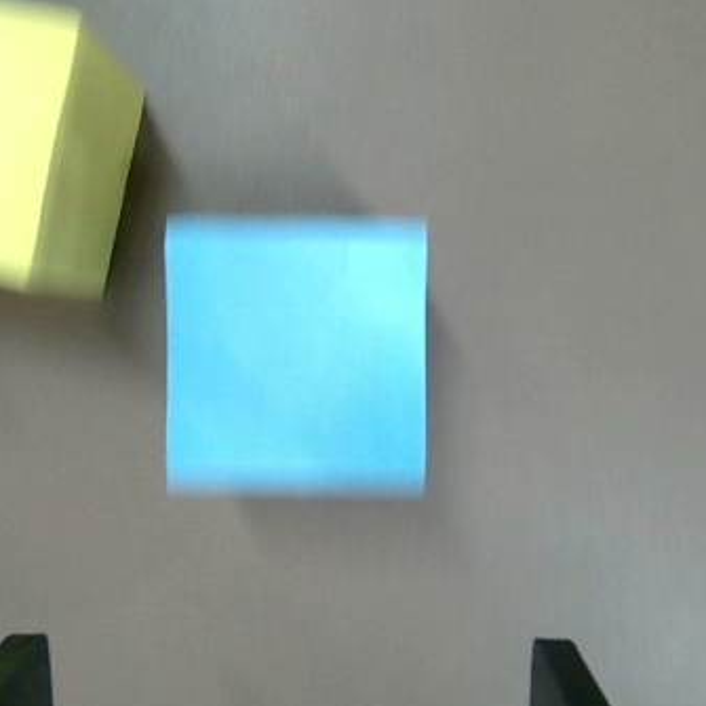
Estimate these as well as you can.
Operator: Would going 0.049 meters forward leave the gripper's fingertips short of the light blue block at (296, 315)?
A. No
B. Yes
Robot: A
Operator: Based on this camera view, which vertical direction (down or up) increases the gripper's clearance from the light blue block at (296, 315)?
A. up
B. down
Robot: B
